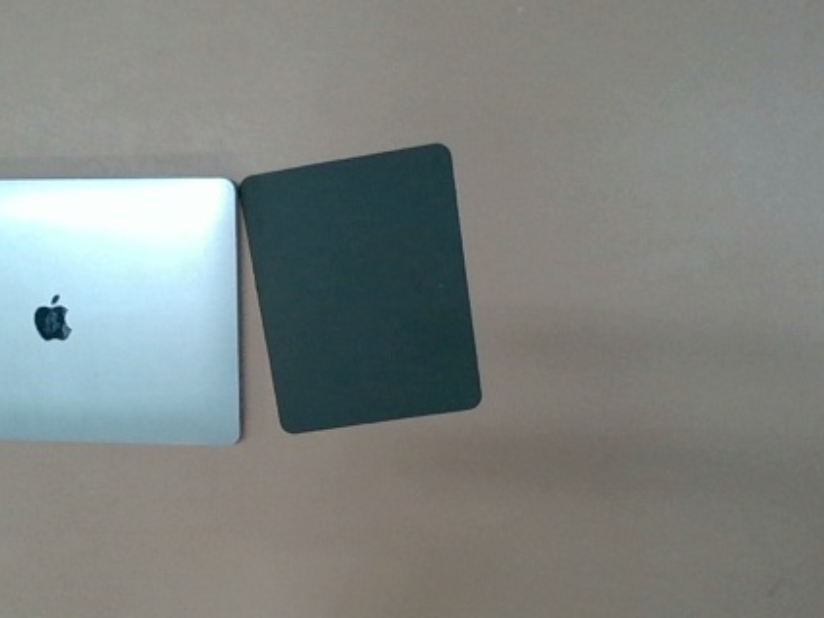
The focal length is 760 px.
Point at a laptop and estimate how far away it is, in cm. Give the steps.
Pixel: (51, 309)
Endpoints: (50, 181), (50, 440)
Size in pixels = 440 − 181 = 259 px
Real size ≈ 20.8 cm
Depth = focal length × real size / size in pixels = 760 × 20.8 / 259 = 61.0 cm
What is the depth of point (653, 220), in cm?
57.0
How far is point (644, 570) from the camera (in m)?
0.623
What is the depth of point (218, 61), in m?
0.565
